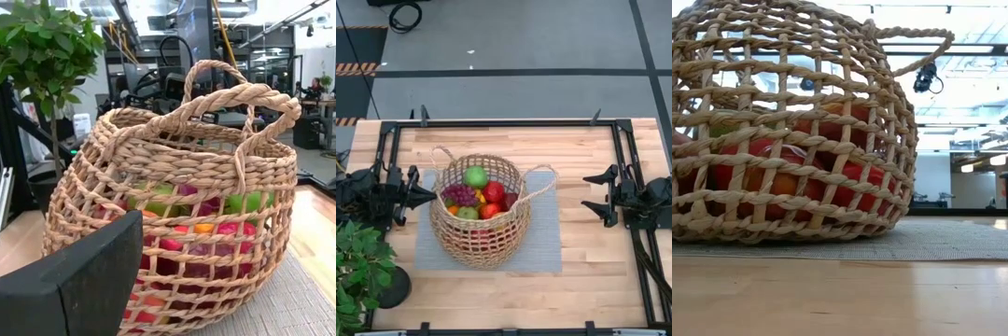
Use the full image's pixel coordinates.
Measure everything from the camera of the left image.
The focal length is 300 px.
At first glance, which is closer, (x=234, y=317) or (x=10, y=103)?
(x=234, y=317)

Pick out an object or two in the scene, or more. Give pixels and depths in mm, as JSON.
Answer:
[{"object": "basket", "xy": [173, 224], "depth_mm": 268}]

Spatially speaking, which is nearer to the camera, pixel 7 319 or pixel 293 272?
pixel 7 319

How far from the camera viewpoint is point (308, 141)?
4.952 meters

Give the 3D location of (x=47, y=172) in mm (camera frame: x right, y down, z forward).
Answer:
(-263, 9, 723)

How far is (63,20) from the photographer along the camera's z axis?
1.881 feet

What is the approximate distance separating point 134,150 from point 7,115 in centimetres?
53.8

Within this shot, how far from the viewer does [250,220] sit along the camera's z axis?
0.279 meters

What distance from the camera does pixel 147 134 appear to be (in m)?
0.270

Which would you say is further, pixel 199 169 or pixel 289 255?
pixel 289 255

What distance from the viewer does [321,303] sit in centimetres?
34.1

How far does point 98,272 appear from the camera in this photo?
0.249 feet

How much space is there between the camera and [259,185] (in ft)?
0.909

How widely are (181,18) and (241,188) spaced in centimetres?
128.8

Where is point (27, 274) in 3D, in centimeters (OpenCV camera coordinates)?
(-2.8, 2.2, 6.6)

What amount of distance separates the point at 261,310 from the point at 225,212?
0.159 metres

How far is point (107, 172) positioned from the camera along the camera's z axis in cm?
28.4
